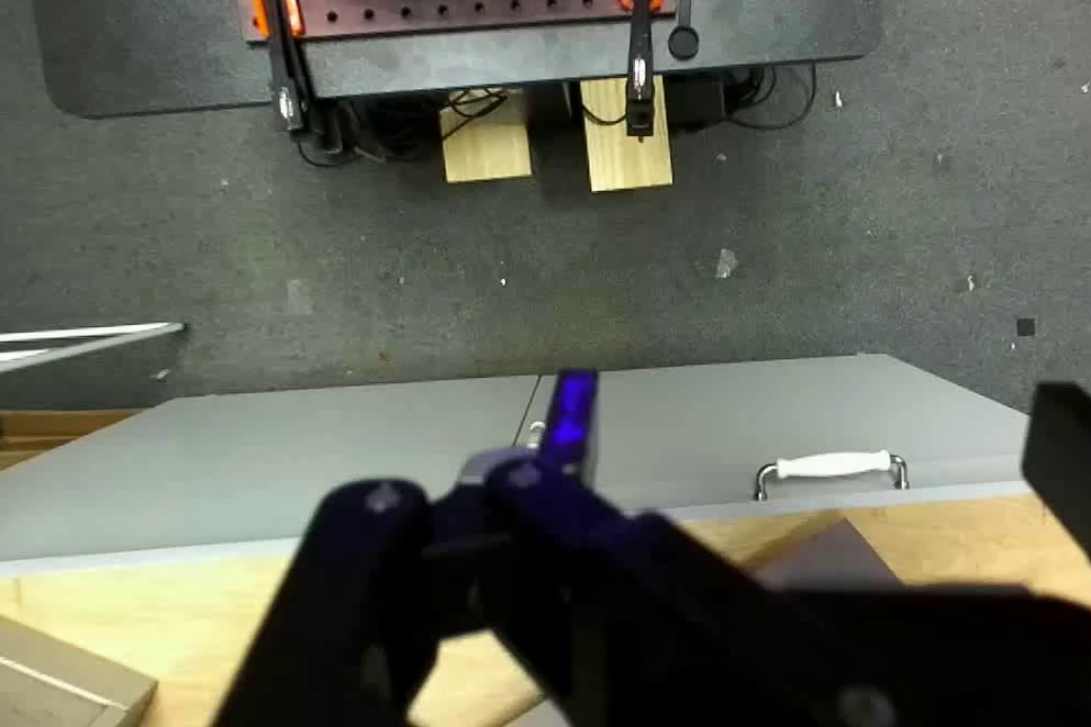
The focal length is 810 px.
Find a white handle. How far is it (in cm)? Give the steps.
Position in the image: (834, 465)
Opposite edges: (775, 469), (892, 460)
Apparent size = √((892 - 775)² + (469 - 460)²) = 117 px
Real size ≈ 10.3 cm
Distance from the camera = focal length × real size / apparent size = 810 × 10.3 / 117 = 71.3 cm
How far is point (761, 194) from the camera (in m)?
1.614
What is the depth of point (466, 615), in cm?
11.5
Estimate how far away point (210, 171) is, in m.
1.579
